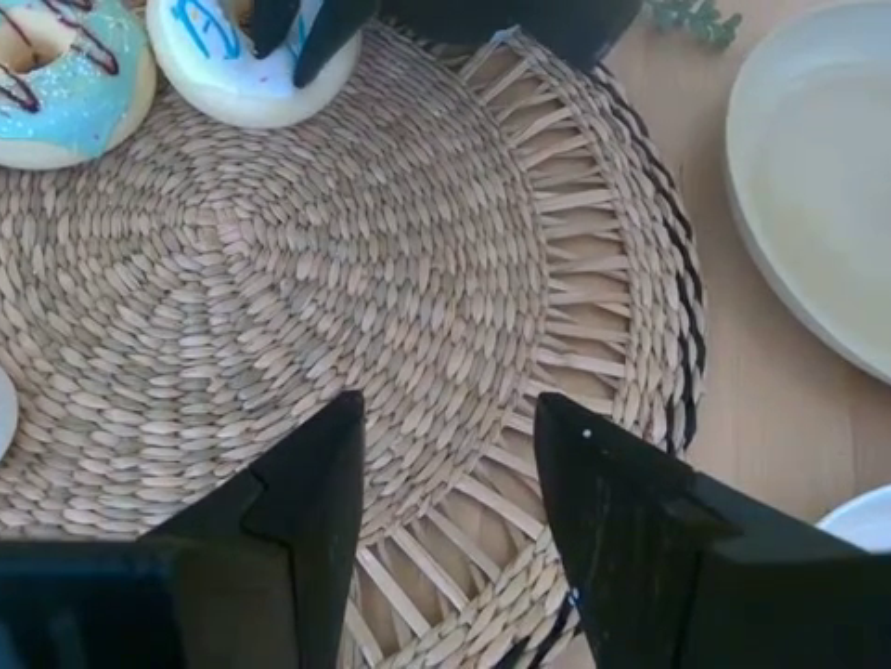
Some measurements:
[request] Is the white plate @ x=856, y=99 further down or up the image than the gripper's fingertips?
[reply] Up.
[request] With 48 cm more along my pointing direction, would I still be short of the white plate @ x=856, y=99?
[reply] Nope.
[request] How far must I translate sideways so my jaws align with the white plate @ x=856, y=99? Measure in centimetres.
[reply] Right: 21.0 cm.
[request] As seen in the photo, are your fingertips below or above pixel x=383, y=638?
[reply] Above.
